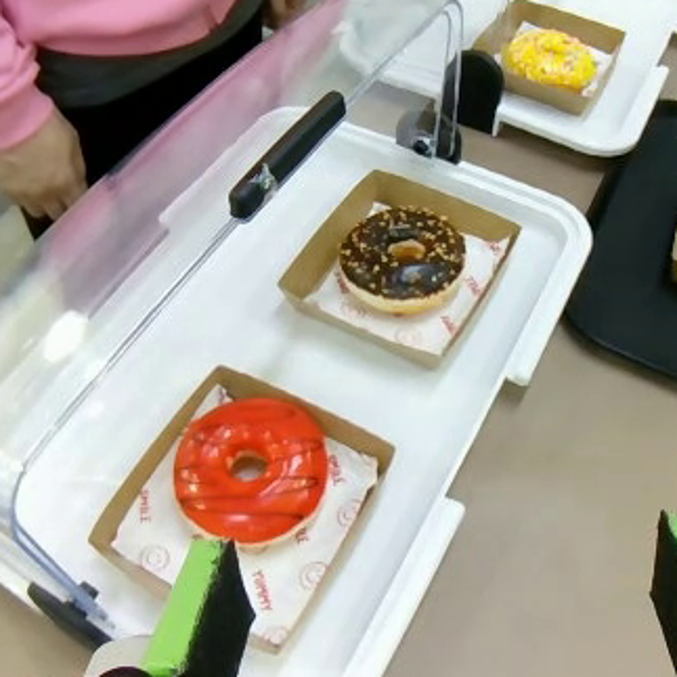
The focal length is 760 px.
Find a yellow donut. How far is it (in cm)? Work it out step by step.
Location: (543, 55)
Edge pixels: (505, 47), (593, 66)
Span in the image = sqrt((593 - 505)**2 + (66 - 47)**2) = 90 px
Real span ~ 9.0 cm
Depth = focal length * real span / span in the image = 760 * 9.0 / 90 = 76.0 cm
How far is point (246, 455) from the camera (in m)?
0.439
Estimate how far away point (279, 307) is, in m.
0.541
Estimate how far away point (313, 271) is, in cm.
54.3
